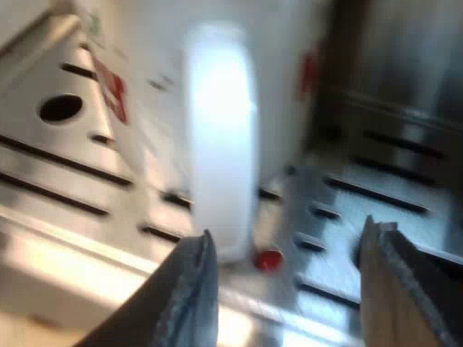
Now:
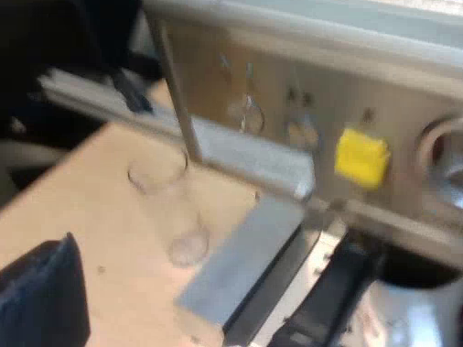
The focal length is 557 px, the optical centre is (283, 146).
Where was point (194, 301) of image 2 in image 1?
out of view
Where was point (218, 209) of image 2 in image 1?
out of view
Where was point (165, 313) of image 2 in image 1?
out of view
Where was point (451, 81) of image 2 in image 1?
out of view
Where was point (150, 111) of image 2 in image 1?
out of view
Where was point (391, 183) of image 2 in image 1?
out of view
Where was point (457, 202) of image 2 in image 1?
out of view
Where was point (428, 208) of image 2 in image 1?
out of view
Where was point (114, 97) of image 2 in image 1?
out of view
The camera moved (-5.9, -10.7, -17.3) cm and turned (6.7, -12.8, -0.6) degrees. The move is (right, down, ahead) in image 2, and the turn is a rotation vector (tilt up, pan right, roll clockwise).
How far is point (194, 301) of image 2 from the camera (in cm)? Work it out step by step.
Match in image 1: out of view, so can't triangulate
Estimated depth ≈ 45.9 cm
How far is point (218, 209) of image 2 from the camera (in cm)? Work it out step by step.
Match in image 1: out of view, so can't triangulate
Estimated depth ≈ 60.1 cm
